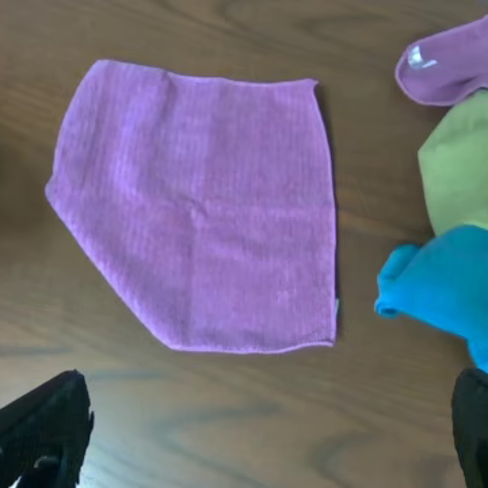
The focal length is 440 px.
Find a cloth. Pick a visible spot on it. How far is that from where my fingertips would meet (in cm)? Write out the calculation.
Where the fingertips would meet: at (263, 403), depth ≈ 9.5 cm
Cloth: at (189, 190), depth ≈ 45.3 cm
Forward = object depth - fingertip depth = 45.3 - 9.5 = 35.8 cm
Right of the fingertips ≈ -7.7 cm
Down from the fingertips ≈ -8.8 cm
Straight-line distance = sqrt(forward^2 + right^2 + down^2) = sqrt(35.8^2 + (-7.7)^2 + (-8.8)^2) = 37.7 cm
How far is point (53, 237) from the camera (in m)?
0.436
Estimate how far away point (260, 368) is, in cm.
40.0
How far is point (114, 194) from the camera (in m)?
0.449
